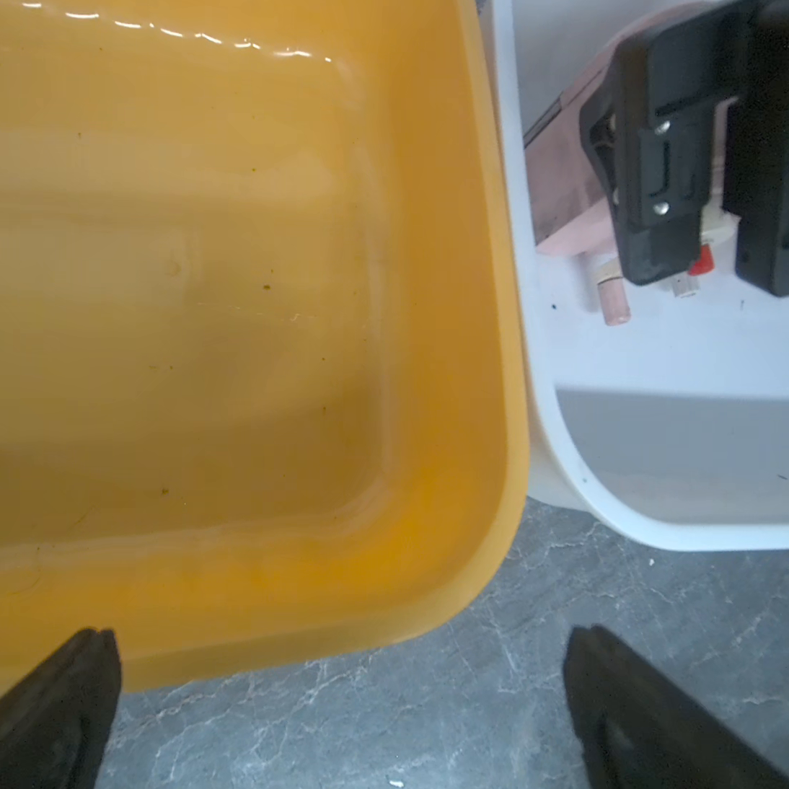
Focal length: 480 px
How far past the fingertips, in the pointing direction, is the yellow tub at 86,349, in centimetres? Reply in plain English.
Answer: Looking down the gripper's axis, the fingertips are behind the yellow tub at 86,349 by 10.8 centimetres.
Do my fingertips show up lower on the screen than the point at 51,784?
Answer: No.
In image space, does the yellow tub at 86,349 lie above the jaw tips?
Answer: Yes.
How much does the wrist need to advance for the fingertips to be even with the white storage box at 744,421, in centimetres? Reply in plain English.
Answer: Counting only the direction the gripper points, the white storage box at 744,421 is ahead of the jaw tips by 16.0 centimetres.
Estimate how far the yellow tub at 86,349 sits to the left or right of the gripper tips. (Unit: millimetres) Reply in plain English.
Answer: The lateral offset of the yellow tub at 86,349 from the gripper fingertips is 97 millimetres left.
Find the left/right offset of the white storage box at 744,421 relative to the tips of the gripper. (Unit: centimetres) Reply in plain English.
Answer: To line the gripper up with the white storage box at 744,421, it needs to move 22.0 centimetres right.
